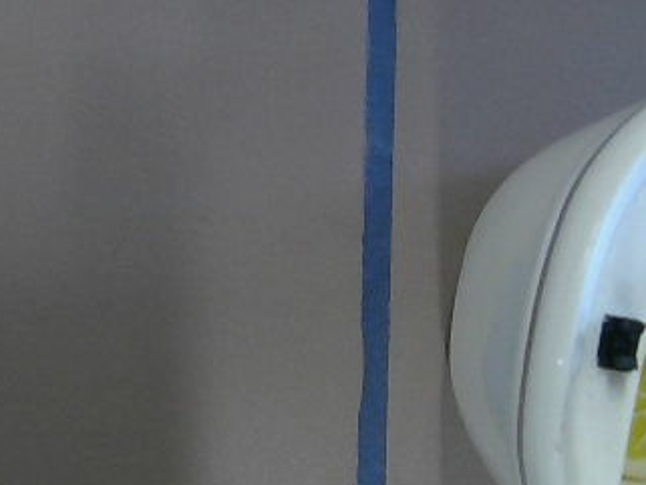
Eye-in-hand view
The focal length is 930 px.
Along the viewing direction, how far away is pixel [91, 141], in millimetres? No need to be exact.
330
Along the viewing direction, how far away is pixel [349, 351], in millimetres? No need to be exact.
337
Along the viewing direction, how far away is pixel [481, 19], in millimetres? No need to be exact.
337
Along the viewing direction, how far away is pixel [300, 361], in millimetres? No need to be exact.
336
